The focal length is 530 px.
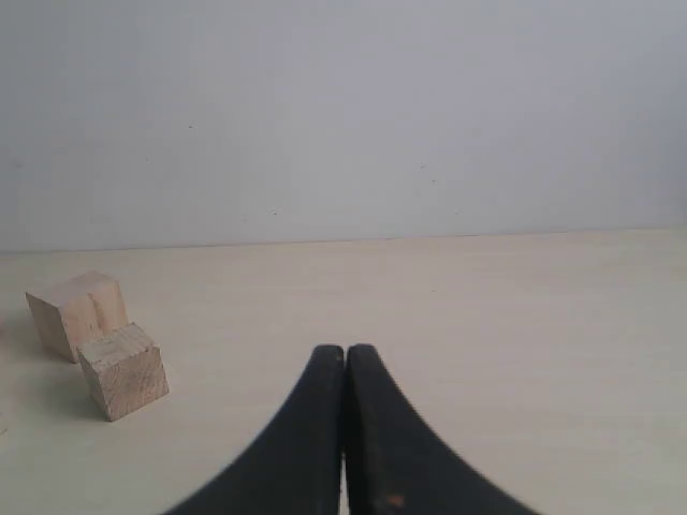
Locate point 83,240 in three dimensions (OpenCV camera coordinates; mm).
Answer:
(-351, 7, 723)

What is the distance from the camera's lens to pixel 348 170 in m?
0.673

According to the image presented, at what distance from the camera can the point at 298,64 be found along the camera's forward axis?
0.615 m

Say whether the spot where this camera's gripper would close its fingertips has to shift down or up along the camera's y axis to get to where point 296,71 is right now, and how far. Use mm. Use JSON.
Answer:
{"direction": "up", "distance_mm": 224}

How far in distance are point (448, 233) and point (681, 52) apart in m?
0.335

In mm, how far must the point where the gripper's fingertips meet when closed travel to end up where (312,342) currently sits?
393

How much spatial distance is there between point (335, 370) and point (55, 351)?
19.52 inches

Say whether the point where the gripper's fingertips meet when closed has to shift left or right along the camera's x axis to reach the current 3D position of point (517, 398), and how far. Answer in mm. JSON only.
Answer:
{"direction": "right", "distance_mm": 141}

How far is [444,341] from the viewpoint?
499 mm

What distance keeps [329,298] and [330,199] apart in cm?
16.3

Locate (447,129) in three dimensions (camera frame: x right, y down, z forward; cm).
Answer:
(12.8, -13.1, 64.9)

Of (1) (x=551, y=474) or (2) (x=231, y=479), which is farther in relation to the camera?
(1) (x=551, y=474)

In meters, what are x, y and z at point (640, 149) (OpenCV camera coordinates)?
(0.368, -0.107, 0.660)

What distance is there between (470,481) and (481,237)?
656mm

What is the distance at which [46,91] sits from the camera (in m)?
0.632

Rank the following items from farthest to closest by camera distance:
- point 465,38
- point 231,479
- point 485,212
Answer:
point 485,212 → point 465,38 → point 231,479

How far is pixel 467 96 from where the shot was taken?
63.0 centimetres

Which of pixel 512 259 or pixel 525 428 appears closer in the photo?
pixel 525 428

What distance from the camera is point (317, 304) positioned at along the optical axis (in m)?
0.568

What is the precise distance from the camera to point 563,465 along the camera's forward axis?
1.203 feet

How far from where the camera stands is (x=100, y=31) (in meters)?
0.600

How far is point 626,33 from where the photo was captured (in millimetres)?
597

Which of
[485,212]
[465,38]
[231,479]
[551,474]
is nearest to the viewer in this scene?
[231,479]

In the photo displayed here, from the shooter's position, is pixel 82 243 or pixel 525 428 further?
pixel 82 243

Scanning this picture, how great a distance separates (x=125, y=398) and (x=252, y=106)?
0.362 m

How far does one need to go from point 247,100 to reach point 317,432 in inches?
23.48

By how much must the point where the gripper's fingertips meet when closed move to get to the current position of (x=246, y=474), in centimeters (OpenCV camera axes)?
(-1.2, -0.1, -5.1)
